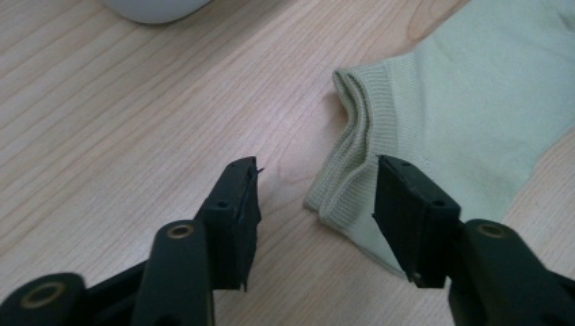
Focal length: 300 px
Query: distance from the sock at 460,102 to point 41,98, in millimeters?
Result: Roughly 192 millimeters in a straight line.
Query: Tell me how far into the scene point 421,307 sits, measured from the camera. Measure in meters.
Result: Looks like 0.118 meters.
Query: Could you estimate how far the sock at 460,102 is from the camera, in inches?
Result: About 5.5 inches.
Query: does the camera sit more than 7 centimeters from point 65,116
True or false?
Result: True.
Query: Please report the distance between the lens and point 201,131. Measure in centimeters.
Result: Depth: 13.1 centimeters.
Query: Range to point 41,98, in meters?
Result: 0.130 meters or so.
